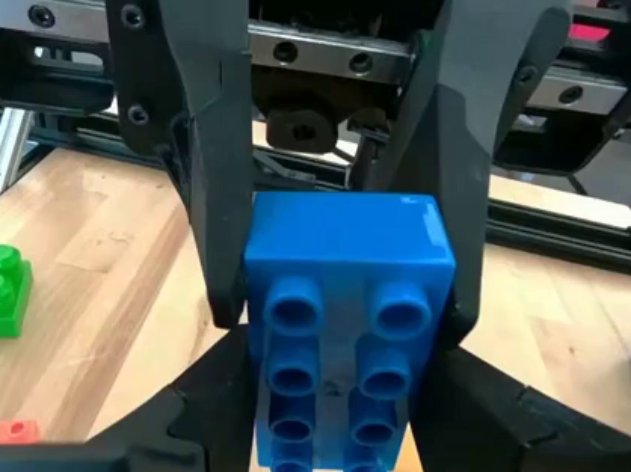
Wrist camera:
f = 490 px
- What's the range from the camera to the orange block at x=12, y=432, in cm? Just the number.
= 25.8
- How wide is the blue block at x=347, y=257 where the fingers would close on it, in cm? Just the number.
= 3.2
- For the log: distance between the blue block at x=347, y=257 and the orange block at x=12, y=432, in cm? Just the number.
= 25.4
